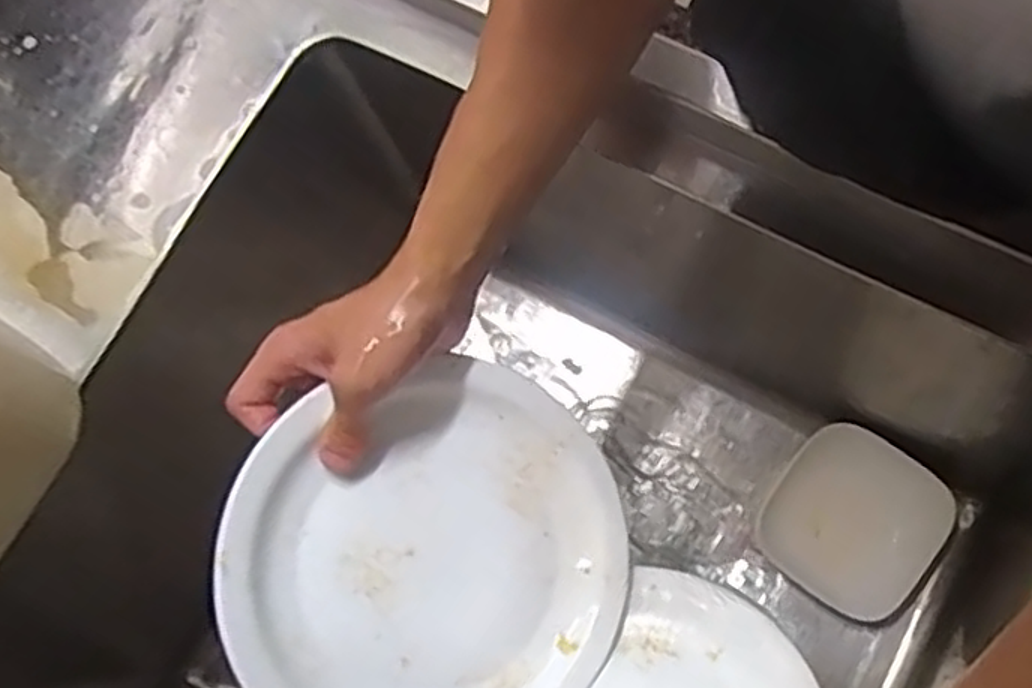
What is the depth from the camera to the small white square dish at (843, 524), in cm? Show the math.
Edges: (781, 473), (927, 575)
True span parallel to the image plane ≈ 16.3 cm
Apparent span = sqrt((927 - 781)^2 + (575 - 473)^2) = 178 px
Focal length ≈ 920 px
Distance from the camera = focal length * true span / apparent span = 920 * 16.3 / 178 = 84.2 cm
